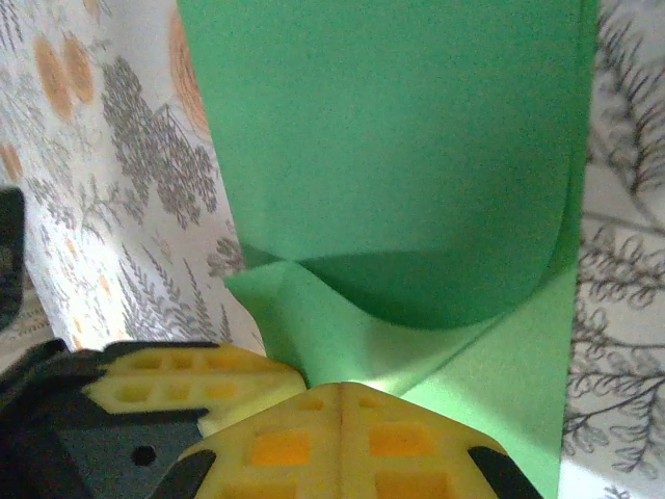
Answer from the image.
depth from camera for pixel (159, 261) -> 19.4 cm
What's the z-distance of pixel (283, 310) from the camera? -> 12.9 cm
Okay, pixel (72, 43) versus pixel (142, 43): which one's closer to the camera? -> pixel (142, 43)
